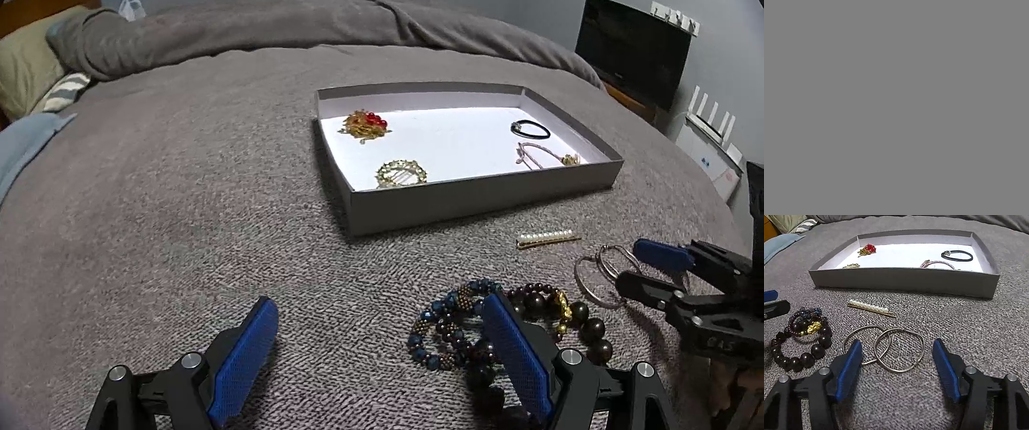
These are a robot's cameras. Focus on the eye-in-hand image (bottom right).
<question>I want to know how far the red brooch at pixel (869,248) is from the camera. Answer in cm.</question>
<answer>Looks like 30.0 centimetres.</answer>
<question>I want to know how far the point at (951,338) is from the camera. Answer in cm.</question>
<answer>Looks like 13.0 centimetres.</answer>
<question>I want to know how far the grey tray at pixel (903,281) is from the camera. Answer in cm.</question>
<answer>Looks like 17.5 centimetres.</answer>
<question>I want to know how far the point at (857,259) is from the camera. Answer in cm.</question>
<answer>Looks like 28.7 centimetres.</answer>
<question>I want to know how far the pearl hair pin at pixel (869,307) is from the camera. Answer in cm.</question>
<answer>Looks like 17.3 centimetres.</answer>
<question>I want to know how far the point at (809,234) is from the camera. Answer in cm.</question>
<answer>Looks like 66.2 centimetres.</answer>
